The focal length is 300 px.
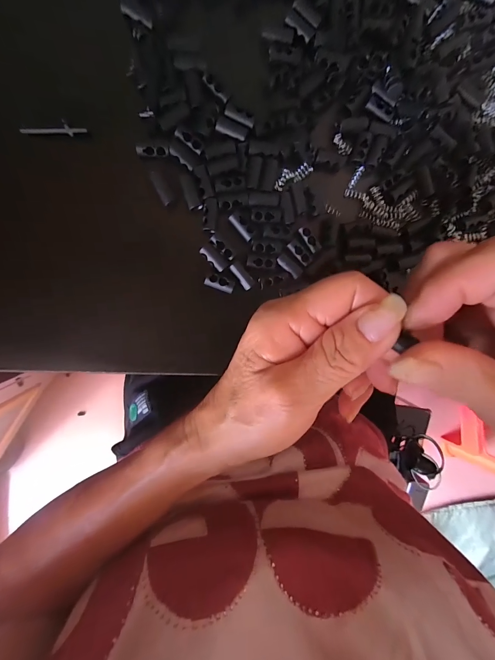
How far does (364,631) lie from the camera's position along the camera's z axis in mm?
160

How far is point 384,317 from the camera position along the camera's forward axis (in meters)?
0.12

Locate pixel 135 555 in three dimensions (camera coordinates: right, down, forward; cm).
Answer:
(-7.1, 14.3, 19.0)

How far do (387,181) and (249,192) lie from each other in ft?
0.29

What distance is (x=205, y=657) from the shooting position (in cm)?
14.5

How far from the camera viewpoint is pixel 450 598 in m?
0.18

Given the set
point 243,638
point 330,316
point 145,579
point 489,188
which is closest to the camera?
point 330,316

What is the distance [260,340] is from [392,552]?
0.18 metres

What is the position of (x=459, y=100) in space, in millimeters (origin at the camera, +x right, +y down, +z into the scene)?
(129, -140, 182)

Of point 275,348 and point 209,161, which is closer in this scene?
point 275,348

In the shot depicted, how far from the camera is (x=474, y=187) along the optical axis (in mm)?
199

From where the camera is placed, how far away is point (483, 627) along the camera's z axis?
0.568ft

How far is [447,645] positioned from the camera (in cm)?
15.6

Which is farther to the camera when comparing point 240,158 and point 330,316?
point 240,158

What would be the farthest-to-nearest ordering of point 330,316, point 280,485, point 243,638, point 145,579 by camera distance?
point 280,485 → point 145,579 → point 243,638 → point 330,316

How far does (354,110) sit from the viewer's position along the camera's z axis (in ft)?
0.60

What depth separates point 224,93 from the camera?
0.558 feet

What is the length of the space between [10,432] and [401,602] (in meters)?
0.86

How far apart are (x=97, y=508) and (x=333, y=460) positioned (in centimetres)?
20.5

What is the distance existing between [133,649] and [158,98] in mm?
288

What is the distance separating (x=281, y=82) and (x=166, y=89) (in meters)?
0.07

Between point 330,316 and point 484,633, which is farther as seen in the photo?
point 484,633

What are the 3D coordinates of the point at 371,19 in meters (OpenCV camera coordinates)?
(0.073, -0.182, 0.177)
